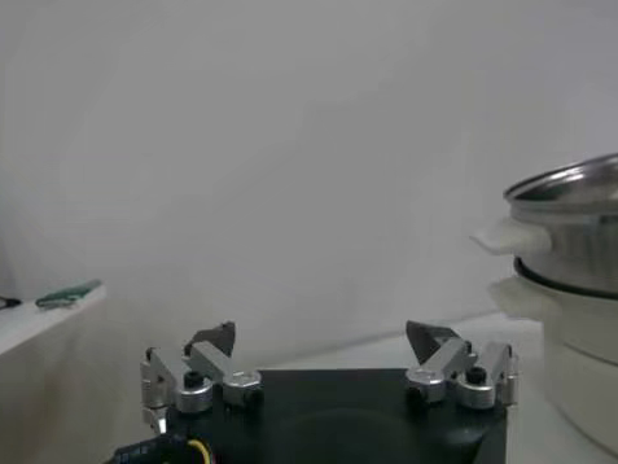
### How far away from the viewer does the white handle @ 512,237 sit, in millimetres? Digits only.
354

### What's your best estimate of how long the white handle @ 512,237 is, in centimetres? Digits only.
6.8

